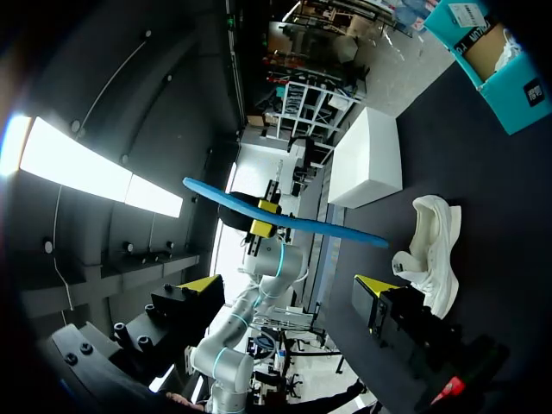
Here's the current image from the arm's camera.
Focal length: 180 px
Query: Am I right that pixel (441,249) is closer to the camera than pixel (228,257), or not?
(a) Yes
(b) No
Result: a
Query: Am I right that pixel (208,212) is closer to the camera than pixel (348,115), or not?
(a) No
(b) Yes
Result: a
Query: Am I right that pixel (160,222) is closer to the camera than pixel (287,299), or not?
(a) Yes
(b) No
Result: a
